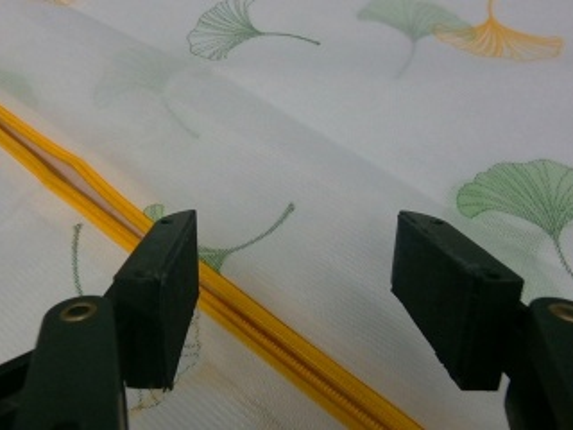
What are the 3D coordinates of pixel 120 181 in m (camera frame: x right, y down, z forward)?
(-0.062, -0.012, 0.140)

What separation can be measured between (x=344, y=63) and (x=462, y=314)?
5.26 inches

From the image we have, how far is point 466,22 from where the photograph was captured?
19.3 cm

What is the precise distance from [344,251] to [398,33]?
0.393ft

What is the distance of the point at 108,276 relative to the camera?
0.122 m

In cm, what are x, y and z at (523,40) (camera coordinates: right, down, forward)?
(11.0, -8.1, 18.7)

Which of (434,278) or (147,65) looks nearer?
(434,278)

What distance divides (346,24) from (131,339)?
0.583 feet

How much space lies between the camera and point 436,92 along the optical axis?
0.168 m

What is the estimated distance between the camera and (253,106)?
16.1 cm

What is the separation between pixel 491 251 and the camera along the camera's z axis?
13.0 cm

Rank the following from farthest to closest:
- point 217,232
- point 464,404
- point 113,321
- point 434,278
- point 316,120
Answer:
point 316,120 → point 217,232 → point 464,404 → point 434,278 → point 113,321

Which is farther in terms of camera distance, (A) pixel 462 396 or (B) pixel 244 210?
(B) pixel 244 210

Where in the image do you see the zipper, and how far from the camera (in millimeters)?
[278,337], 113 millimeters

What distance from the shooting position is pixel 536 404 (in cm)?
6.4

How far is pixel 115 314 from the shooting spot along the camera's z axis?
2.57 inches

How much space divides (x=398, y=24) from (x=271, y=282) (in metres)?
0.145

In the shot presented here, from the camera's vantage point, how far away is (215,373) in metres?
0.108
